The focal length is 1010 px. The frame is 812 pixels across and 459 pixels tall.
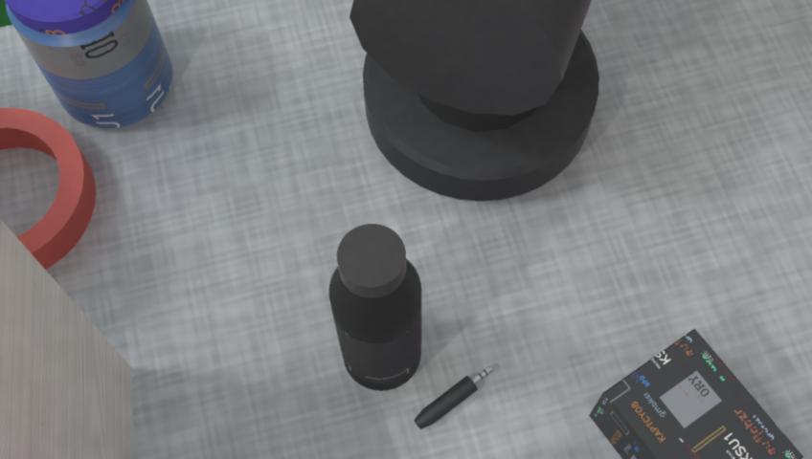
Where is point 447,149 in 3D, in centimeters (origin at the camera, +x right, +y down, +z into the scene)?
(2.4, -4.6, 57.4)

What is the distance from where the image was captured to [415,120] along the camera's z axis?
58.3cm

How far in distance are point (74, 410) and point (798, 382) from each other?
37.6 centimetres

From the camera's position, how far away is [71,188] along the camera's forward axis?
579 mm

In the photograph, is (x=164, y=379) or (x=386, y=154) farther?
(x=386, y=154)

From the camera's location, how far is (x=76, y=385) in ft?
1.482

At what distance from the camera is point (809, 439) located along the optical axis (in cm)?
53.8

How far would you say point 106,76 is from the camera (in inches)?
22.41

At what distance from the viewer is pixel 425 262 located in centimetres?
58.3

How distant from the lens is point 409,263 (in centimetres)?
46.9

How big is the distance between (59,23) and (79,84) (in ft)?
0.177

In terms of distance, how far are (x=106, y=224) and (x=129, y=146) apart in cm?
5.3

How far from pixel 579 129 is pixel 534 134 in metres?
0.027

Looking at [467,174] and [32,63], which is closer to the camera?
[467,174]

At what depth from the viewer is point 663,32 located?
64.8 centimetres

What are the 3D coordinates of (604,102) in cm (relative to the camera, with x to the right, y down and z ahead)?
(12.3, -7.9, 62.7)

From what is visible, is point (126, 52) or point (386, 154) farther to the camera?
point (386, 154)
